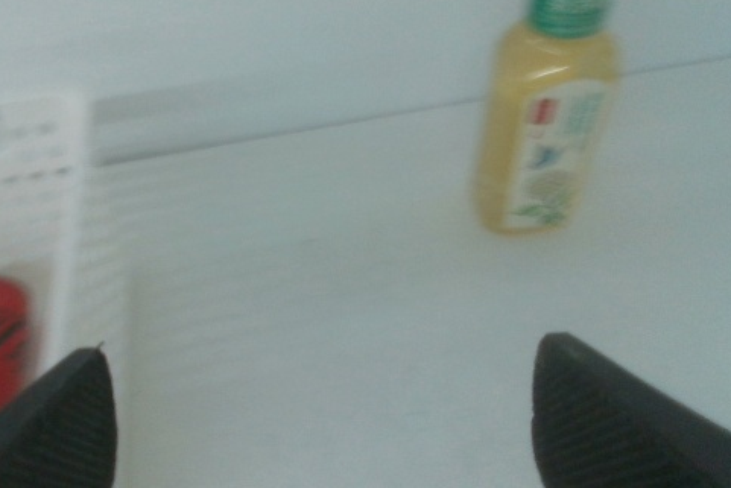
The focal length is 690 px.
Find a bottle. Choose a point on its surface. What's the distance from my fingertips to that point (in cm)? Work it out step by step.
Where the fingertips would meet: pixel (331, 383), depth ≈ 11.9 cm
Bottle: pixel (556, 63), depth ≈ 34.6 cm
Ahead = object depth − fingertip depth = 34.6 − 11.9 = 22.7 cm
Right of the fingertips ≈ 12.0 cm
Down from the fingertips ≈ -10.6 cm
Total distance = √(ahead² + right² + down²) = √(22.7² + 12.0² + (-10.6)²) = 27.8 cm
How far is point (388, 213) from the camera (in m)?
0.483
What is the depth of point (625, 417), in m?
0.088
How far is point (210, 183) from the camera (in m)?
0.521
